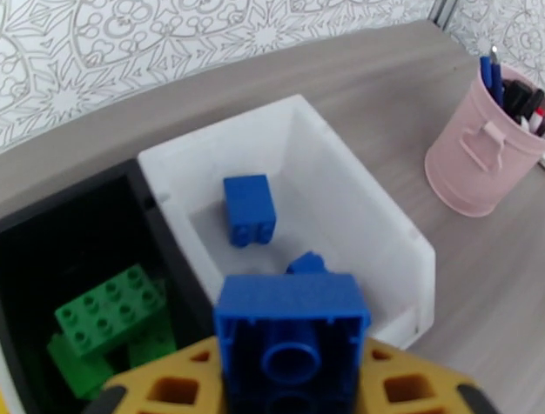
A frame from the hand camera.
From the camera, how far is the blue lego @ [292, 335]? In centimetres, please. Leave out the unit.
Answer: 7.3
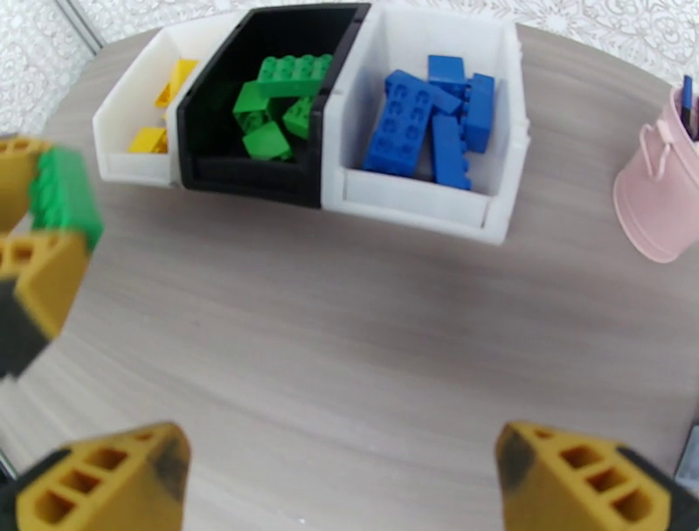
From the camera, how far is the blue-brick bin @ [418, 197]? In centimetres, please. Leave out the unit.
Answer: 21.7
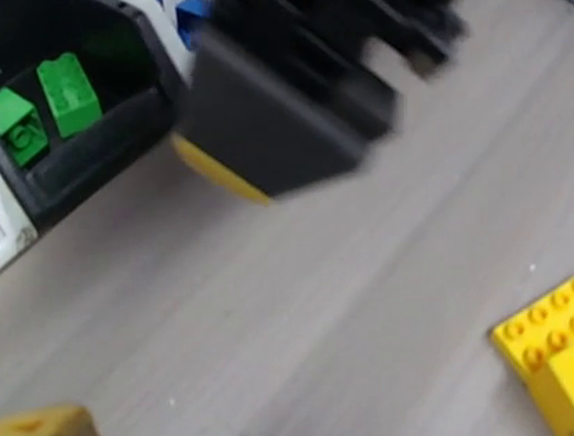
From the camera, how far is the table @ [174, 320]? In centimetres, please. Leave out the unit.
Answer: 27.9
